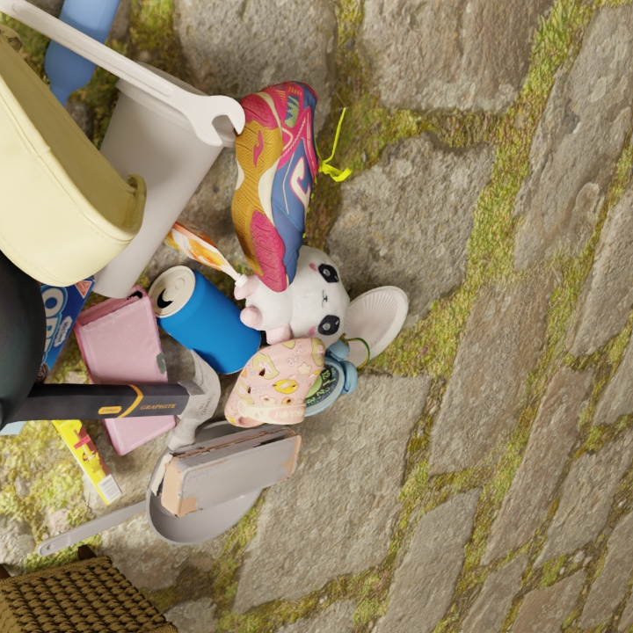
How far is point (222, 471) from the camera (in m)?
1.014
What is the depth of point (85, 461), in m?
0.956
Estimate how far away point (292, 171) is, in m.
0.837
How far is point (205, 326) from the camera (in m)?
0.938
